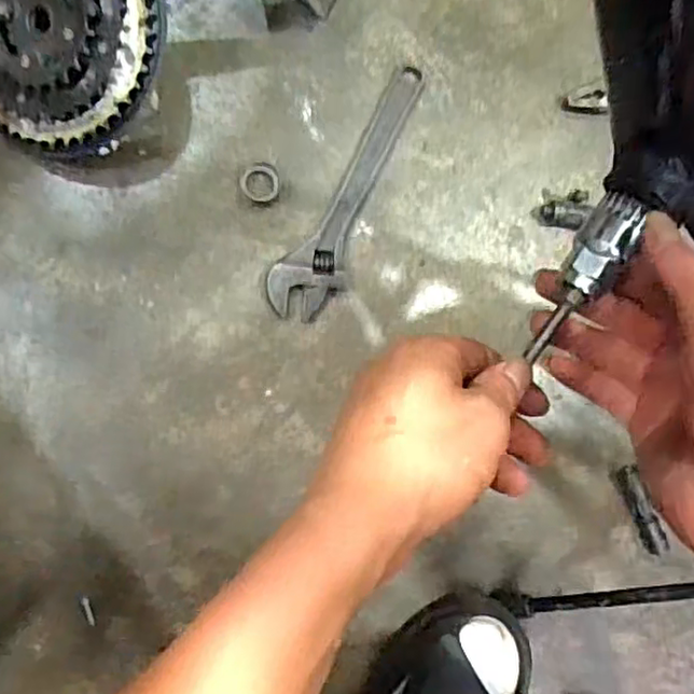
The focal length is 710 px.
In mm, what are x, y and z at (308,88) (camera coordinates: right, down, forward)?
(-32, -219, 598)

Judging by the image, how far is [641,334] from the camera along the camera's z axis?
36.0 cm

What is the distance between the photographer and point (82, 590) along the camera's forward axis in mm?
549

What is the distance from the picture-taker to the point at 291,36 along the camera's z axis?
1.963 feet

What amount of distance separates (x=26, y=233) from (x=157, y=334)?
130mm

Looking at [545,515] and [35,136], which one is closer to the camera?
[35,136]

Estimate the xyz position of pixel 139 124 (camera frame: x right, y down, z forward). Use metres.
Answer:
(-0.168, -0.181, 0.572)

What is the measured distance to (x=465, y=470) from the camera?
271mm

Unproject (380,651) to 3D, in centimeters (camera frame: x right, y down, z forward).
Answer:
(2.8, 25.0, 58.0)

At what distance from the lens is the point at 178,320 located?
0.572m

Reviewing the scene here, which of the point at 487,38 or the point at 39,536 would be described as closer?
the point at 39,536

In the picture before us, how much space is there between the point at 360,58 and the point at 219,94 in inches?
4.93

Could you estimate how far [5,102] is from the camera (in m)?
0.525

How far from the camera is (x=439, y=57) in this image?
618 mm

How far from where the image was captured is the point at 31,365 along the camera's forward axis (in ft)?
1.823

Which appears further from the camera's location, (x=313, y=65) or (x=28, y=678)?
(x=313, y=65)

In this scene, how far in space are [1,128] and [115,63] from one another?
0.115 meters

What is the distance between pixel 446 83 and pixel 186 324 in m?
0.307

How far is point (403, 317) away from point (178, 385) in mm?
196

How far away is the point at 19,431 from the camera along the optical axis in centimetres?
54.7

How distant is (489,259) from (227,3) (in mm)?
309
